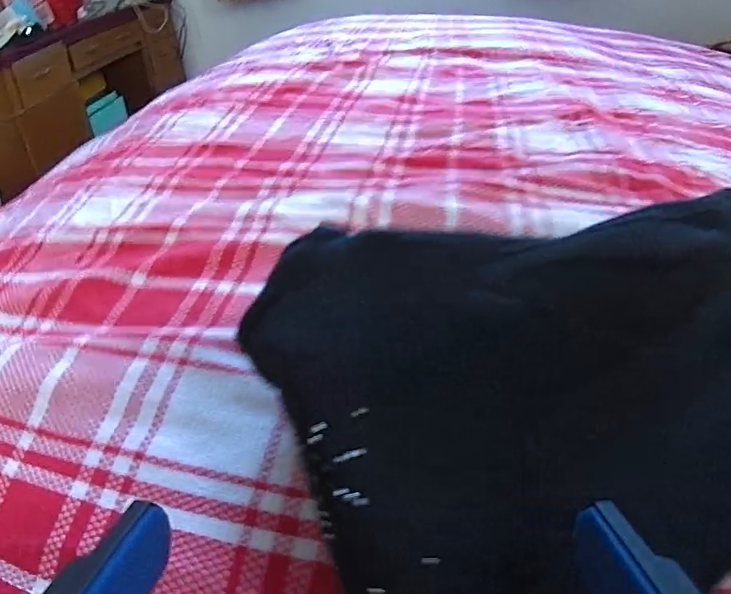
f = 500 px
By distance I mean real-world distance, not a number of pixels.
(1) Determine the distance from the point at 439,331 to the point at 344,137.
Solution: 0.302 m.
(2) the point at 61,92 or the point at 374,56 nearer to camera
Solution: The point at 374,56.
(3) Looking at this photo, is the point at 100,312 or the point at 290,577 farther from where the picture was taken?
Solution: The point at 100,312.
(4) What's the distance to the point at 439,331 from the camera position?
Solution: 0.152 m.
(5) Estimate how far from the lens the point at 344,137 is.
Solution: 0.412 m.
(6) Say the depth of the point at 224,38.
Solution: 2.141 m.
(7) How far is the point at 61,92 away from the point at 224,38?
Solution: 0.982 m.
